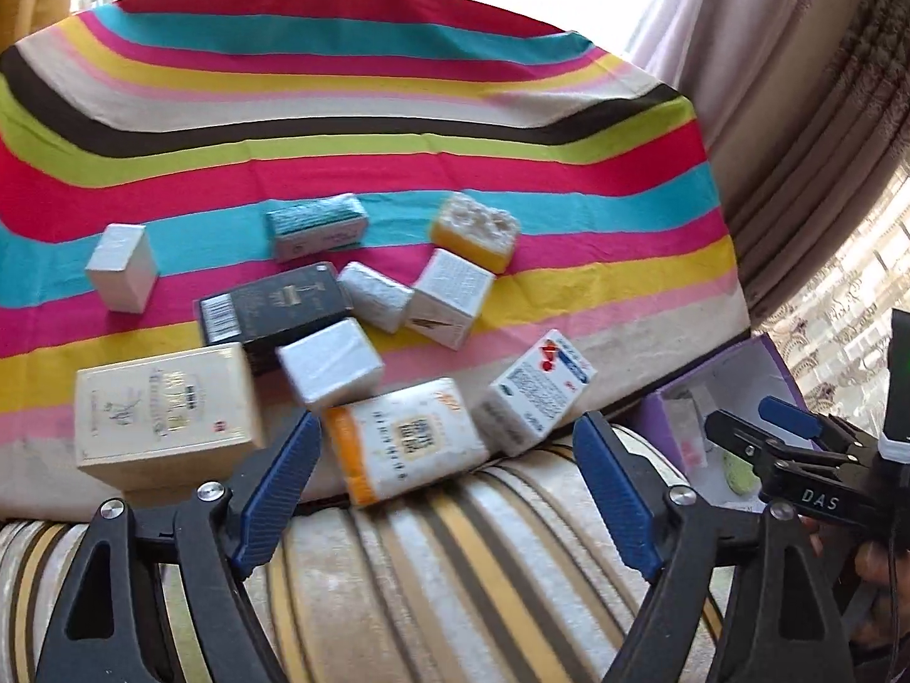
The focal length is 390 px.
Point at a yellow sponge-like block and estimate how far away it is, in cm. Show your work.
Position in the image: (481, 233)
Edges: (438, 212), (514, 249)
Apparent size = sqrt((514 - 438)**2 + (249 - 212)**2) = 85 px
True size ~ 6.3 cm
Distance = focal length * true size / apparent size = 390 * 6.3 / 85 = 28.9 cm
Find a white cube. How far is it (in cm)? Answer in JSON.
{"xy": [123, 267], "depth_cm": 16.8}
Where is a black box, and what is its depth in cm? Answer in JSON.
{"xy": [279, 309], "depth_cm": 19.1}
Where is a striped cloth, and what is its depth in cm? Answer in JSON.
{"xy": [185, 111], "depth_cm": 33.0}
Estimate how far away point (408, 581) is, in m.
0.13
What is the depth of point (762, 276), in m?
0.80
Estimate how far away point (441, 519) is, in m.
0.17
